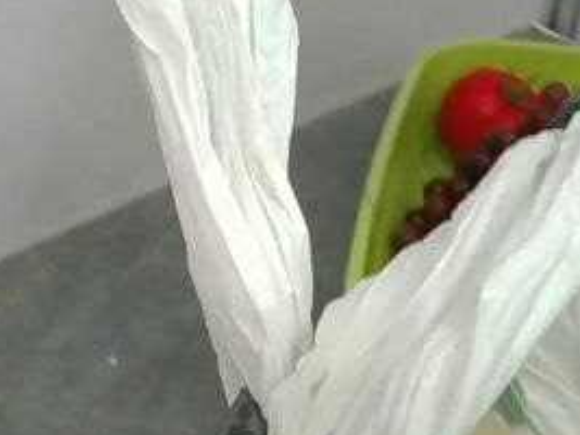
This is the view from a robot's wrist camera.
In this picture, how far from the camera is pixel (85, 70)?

approx. 0.614m

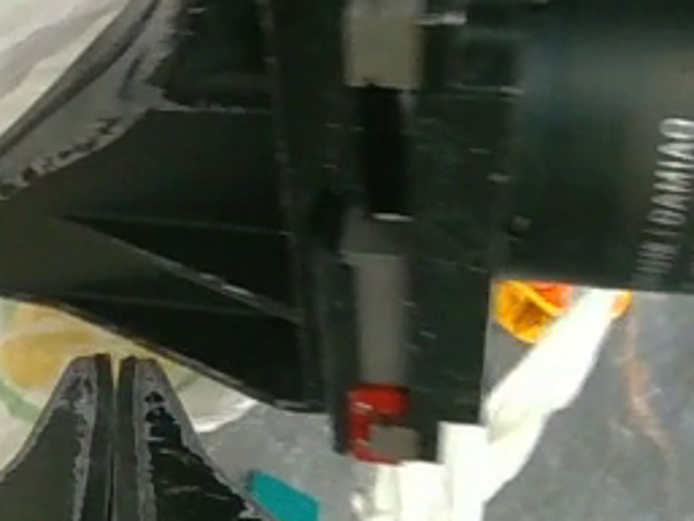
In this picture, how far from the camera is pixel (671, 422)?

approx. 0.462m

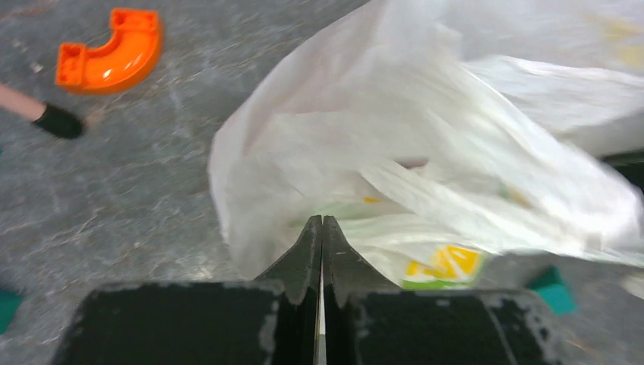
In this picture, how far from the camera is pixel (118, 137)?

approx. 0.252m

